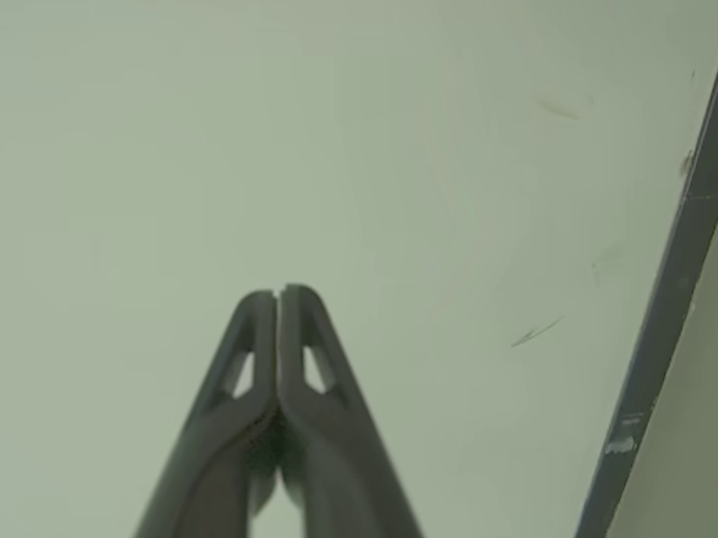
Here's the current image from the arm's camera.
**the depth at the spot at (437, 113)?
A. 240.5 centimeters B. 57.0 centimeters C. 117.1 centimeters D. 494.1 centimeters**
B

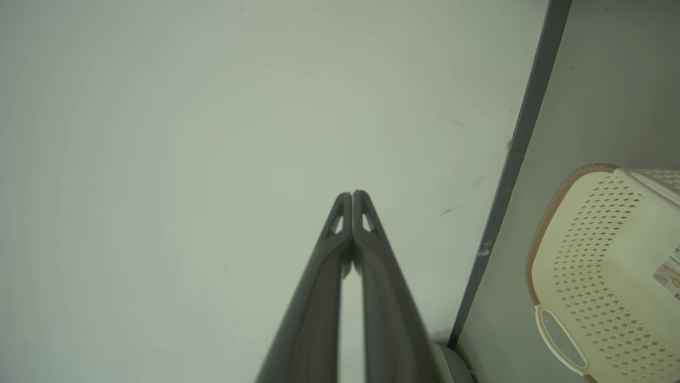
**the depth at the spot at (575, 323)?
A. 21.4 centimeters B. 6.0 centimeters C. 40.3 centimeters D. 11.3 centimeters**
C

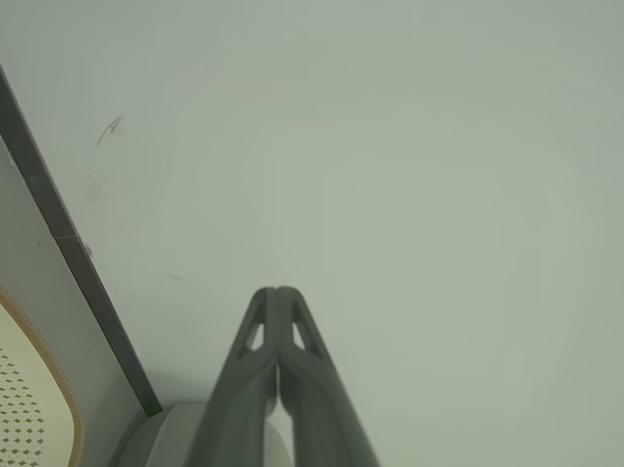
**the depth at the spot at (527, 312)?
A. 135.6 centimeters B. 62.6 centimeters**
B

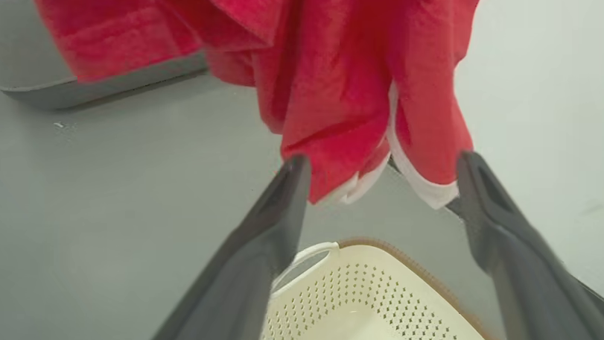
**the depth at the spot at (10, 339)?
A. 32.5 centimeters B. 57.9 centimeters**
B

